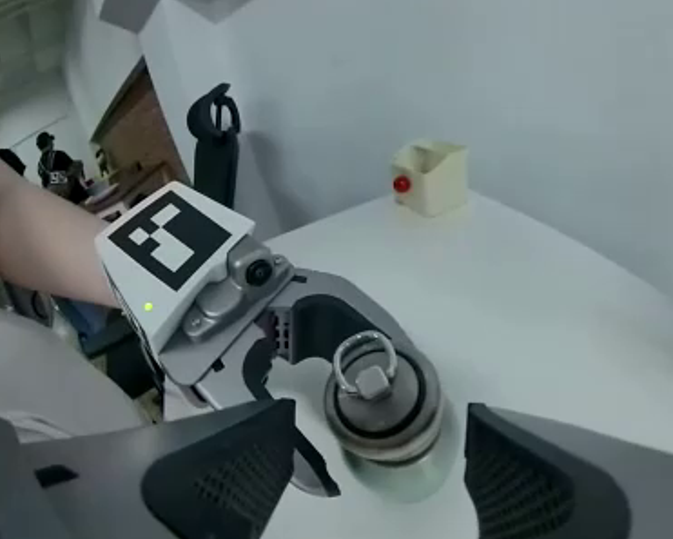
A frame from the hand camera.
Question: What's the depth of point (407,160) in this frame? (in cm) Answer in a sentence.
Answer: Point (407,160) lies at roughly 49.9 cm from the camera.

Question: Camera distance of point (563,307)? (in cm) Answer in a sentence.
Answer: Along the camera's viewing axis, point (563,307) is 25.9 cm out.

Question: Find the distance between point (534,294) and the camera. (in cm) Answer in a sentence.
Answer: The z-distance from the camera to point (534,294) is 28.7 cm.

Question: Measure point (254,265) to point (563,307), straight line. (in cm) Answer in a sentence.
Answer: Going straight from point (254,265) to point (563,307) covers 33.6 cm.

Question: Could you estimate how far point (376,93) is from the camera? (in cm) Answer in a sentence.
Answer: Point (376,93) has a depth from the camera of 67.4 cm.

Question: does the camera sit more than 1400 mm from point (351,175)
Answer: No

